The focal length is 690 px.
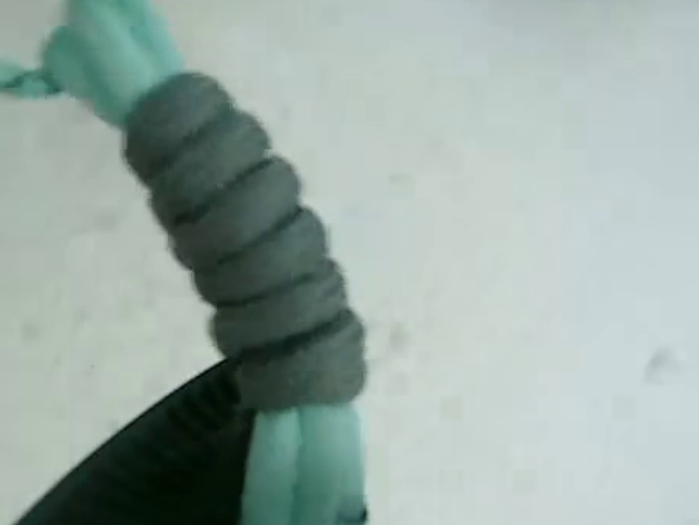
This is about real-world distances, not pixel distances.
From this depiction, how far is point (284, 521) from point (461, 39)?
0.808 ft

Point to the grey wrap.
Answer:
(245,264)

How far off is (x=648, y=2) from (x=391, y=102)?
0.14 meters

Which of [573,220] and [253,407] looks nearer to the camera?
[253,407]

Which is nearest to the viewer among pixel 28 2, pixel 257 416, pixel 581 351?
pixel 257 416

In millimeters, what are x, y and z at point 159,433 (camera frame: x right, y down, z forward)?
(-29, 26, 105)

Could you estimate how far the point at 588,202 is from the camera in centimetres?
32.3

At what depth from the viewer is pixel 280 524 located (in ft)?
0.34

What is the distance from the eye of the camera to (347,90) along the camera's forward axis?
28.8cm

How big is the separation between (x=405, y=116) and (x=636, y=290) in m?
0.14

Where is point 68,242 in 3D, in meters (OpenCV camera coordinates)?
(-0.106, -0.008, 0.260)

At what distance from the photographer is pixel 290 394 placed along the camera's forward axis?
109 mm

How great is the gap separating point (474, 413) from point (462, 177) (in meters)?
0.10

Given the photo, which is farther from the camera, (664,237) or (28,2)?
(664,237)

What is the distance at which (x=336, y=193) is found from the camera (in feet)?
0.95

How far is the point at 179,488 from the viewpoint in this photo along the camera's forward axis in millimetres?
97

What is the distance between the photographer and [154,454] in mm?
101

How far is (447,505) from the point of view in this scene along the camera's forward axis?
31.2cm
